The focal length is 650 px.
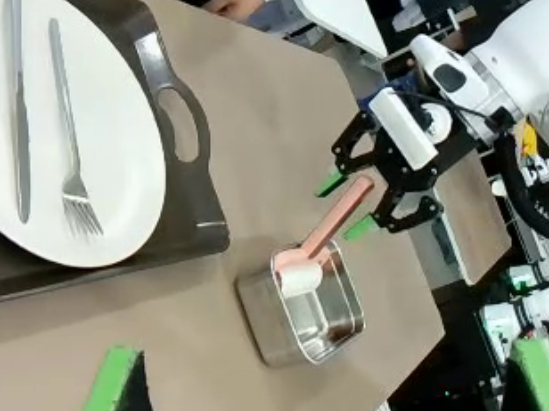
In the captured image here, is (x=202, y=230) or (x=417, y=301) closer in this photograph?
(x=202, y=230)

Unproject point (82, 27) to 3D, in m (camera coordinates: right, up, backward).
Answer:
(-0.180, 0.163, -0.570)

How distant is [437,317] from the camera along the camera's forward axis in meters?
1.199

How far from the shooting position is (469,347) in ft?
6.791

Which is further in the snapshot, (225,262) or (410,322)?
(410,322)

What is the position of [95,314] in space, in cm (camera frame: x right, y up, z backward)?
(-14.0, -8.5, -48.9)

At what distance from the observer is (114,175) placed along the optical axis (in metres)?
0.549

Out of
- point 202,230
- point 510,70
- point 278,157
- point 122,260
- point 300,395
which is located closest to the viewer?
point 122,260

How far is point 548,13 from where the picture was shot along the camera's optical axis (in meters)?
0.566

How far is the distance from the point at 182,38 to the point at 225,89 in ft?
0.293

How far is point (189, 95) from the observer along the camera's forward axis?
0.681m

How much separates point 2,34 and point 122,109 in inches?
5.50

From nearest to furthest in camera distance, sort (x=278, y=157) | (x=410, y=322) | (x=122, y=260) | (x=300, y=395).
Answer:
(x=122, y=260) < (x=300, y=395) < (x=278, y=157) < (x=410, y=322)

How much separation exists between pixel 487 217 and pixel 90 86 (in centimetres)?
233.1

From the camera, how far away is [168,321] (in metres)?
0.560

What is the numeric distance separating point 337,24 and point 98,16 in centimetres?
88.7

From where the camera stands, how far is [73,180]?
506 mm

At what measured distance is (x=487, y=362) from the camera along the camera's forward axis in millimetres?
2015

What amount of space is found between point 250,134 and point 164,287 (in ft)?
1.001

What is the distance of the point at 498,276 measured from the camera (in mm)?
2371

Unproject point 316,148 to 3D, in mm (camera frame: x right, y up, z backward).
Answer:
(64, 87, -993)

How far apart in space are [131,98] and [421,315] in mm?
721

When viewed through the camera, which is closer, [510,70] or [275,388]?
[510,70]
